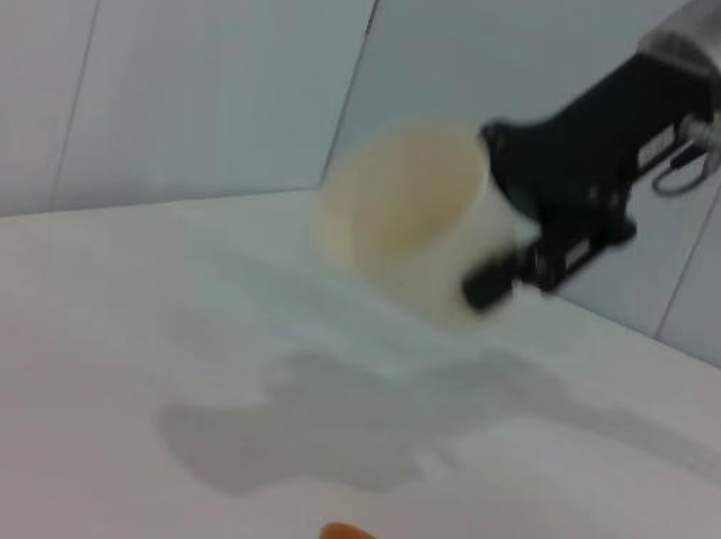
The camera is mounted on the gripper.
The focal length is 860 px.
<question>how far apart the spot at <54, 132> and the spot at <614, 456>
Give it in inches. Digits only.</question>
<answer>17.2</answer>
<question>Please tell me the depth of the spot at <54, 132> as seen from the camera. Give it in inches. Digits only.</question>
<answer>24.0</answer>
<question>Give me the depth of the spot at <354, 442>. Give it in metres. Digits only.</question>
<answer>0.448</answer>
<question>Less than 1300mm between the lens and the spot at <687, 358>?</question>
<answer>yes</answer>
